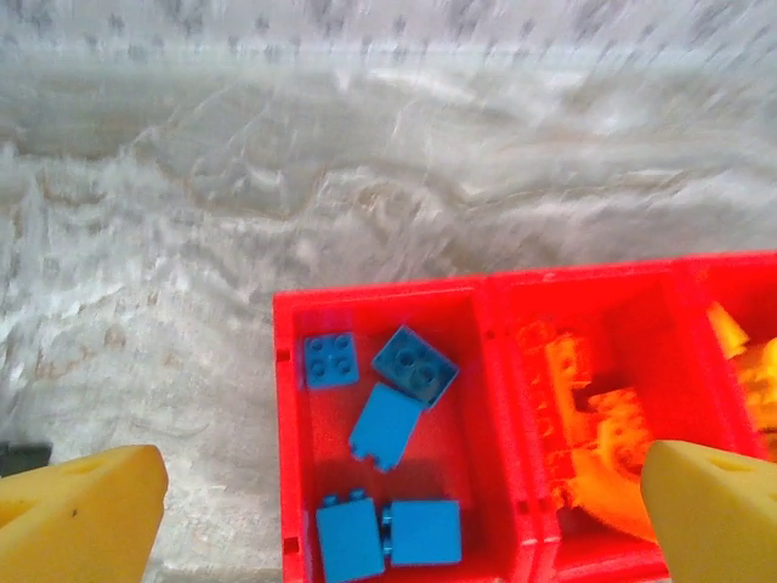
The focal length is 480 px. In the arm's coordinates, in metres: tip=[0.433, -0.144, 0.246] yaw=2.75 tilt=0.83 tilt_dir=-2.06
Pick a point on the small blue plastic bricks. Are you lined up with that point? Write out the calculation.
Small blue plastic bricks: at (389, 425)
Going straight down, the gripper lands at: (362, 477)
Error right in the picture ≈ 0.013 m
Error up in the picture ≈ 0.029 m
Picture right, in the arm's axes = (cos(yaw), sin(yaw)) = (cos(2.75), sin(2.75)) = (-0.924, 0.382)
Picture up, in the arm's axes = (-sin(yaw), cos(yaw)) = (-0.382, -0.924)
Move = error right * picture right + error up * picture up = 0.013 * (-0.924, 0.382) + 0.029 * (-0.382, -0.924) = (-0.023, -0.022) m
New position = tip + move = (0.433, -0.144) + (-0.023, -0.022) = (0.410, -0.166) m
Distance to move = sqrt((-0.023)^2 + (-0.022)^2) = 0.032 m
Lined up (within 0.02 m)? 0.032 >= 0.02, so no
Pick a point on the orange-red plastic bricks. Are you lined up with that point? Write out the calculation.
Orange-red plastic bricks: at (583, 412)
Going straight down, the gripper lands at: (362, 477)
Error right in the picture ≈ 0.144 m
Error up in the picture ≈ 0.041 m
Picture right, in the arm's axes = (cos(yaw), sin(yaw)) = (cos(2.75), sin(2.75)) = (-0.924, 0.382)
Picture up, in the arm's axes = (-sin(yaw), cos(yaw)) = (-0.382, -0.924)
Move = error right * picture right + error up * picture up = 0.144 * (-0.924, 0.382) + 0.041 * (-0.382, -0.924) = (-0.149, 0.017) m
New position = tip + move = (0.433, -0.144) + (-0.149, 0.017) = (0.284, -0.127) m
Distance to move = sqrt((-0.149)^2 + 0.017^2) = 0.150 m
Lined up (within 0.02 m)? 0.150 >= 0.02, so no
